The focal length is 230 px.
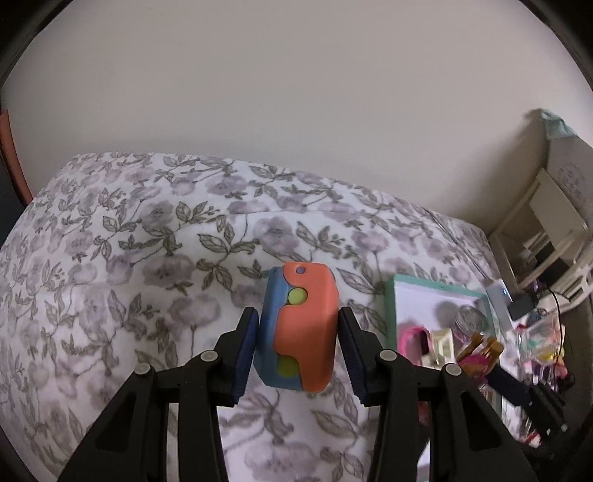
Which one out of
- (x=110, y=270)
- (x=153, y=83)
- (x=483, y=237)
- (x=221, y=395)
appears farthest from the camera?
(x=483, y=237)

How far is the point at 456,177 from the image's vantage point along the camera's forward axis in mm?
416

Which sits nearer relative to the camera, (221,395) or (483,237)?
(221,395)

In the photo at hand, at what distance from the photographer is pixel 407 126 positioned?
360 millimetres

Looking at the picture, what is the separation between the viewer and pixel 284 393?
0.217 metres

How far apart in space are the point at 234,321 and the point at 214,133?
0.383 metres

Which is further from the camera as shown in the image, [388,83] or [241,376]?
[388,83]

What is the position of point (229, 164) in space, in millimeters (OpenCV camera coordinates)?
(-137, -186, 432)

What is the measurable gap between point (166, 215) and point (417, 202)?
20.93 inches

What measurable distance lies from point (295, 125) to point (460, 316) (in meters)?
0.440

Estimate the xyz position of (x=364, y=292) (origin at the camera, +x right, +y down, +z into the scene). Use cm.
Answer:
(9.7, 5.4, 31.1)

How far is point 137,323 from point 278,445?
0.219m

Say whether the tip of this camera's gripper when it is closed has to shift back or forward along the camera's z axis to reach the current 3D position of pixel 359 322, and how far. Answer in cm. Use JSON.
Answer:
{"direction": "forward", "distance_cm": 15.2}

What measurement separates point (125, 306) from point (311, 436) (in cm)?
27.5

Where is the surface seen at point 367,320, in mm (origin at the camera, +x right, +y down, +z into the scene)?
(96, 88, 286)

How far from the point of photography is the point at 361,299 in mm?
303

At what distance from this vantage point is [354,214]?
0.403 meters

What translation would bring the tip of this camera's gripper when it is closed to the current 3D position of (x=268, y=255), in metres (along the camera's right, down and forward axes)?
(-0.038, -0.034, 0.190)

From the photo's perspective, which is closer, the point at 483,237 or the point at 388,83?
the point at 388,83

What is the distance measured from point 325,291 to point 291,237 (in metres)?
0.229

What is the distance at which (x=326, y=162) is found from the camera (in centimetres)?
44.0

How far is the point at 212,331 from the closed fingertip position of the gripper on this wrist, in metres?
0.159

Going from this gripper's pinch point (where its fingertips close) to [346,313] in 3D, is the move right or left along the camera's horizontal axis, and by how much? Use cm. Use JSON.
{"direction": "right", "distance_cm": 2.6}

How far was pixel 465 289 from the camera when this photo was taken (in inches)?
12.28

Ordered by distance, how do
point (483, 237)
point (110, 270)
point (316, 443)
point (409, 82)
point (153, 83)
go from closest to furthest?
point (316, 443) → point (110, 270) → point (409, 82) → point (153, 83) → point (483, 237)

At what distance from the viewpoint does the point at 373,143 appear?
39.8cm

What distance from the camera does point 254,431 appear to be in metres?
0.184
